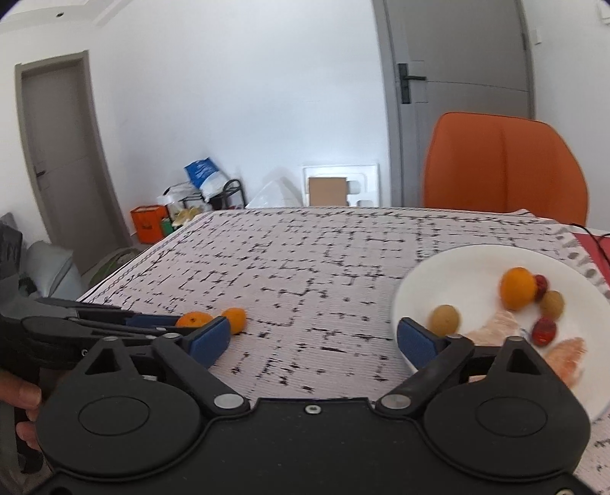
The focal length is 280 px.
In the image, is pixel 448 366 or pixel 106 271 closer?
pixel 448 366

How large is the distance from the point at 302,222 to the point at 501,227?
308 millimetres

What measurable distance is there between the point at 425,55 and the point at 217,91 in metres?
1.34

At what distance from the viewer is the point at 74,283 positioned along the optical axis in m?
1.17

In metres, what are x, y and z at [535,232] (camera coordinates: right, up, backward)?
(0.319, 0.027, -0.317)

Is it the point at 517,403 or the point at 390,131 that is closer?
the point at 517,403

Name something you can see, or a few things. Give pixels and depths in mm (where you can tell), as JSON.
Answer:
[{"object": "white plate", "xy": [437, 281], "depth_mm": 236}, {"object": "small orange", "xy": [234, 317]}]

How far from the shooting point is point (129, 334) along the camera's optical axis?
0.13 metres

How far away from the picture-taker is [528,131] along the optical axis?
0.54 metres

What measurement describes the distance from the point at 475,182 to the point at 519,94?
1145 millimetres

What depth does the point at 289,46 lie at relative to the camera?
137.5cm

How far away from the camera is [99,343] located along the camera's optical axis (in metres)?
0.07

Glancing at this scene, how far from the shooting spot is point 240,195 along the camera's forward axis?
1958 millimetres

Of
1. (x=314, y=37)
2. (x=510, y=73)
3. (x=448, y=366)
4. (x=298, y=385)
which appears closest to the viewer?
(x=448, y=366)

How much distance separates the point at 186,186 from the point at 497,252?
6.809ft

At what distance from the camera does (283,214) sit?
19.32 inches

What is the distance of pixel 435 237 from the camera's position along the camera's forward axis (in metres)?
0.34

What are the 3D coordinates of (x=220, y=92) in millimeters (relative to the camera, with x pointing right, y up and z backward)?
(-631, 1079, -1646)
